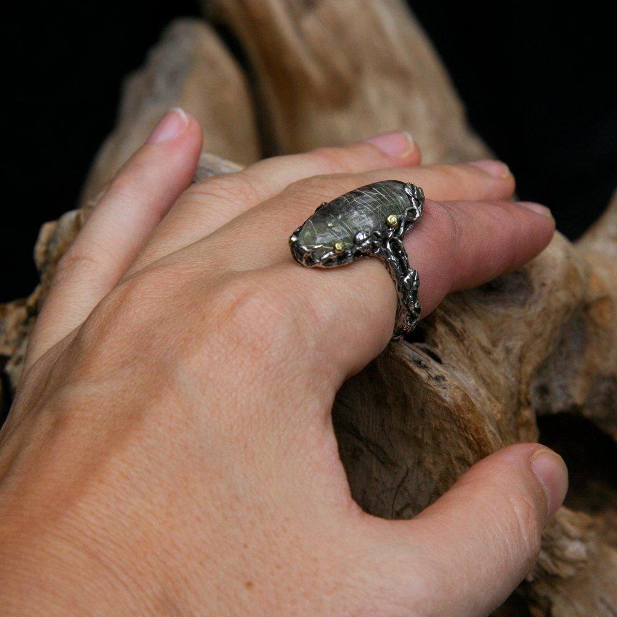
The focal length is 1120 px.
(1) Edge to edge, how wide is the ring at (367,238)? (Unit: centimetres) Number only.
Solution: 2.3
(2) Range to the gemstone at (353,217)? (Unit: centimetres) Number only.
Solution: 22.9
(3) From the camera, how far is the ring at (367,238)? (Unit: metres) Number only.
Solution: 0.226
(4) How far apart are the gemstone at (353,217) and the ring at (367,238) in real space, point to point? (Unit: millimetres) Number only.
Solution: 6
